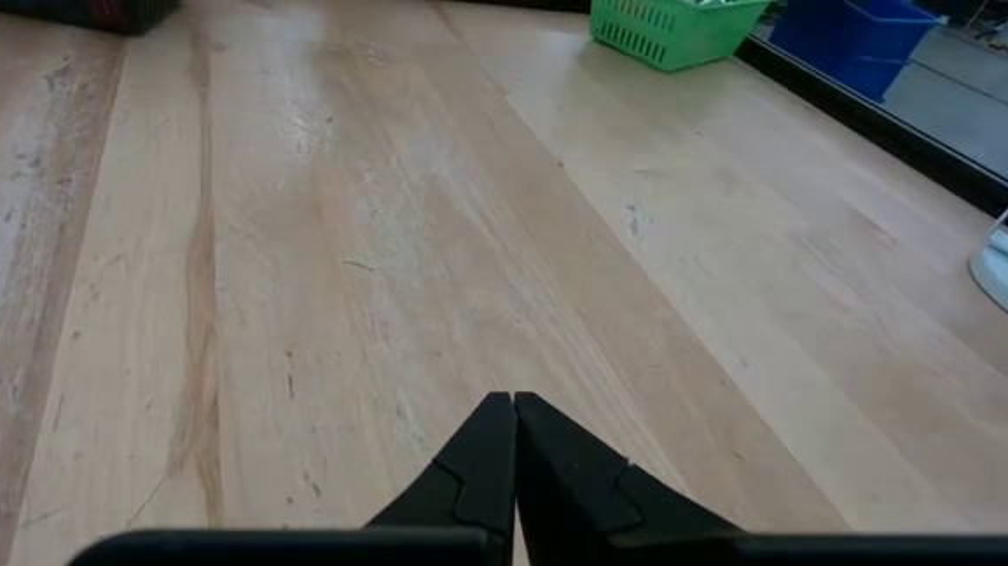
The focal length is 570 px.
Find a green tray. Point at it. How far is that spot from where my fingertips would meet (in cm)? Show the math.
Where the fingertips would meet: at (511, 418), depth ≈ 10.9 cm
Green tray: at (675, 34), depth ≈ 46.7 cm
Ahead = object depth − fingertip depth = 46.7 − 10.9 = 35.8 cm
Right of the fingertips ≈ 17.0 cm
Down from the fingertips ≈ -25.5 cm
Total distance = √(ahead² + right² + down²) = √(35.8² + 17.0² + (-25.5)²) = 47.1 cm
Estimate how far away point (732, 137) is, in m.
0.409
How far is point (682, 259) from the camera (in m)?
0.281
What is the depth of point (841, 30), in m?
2.442
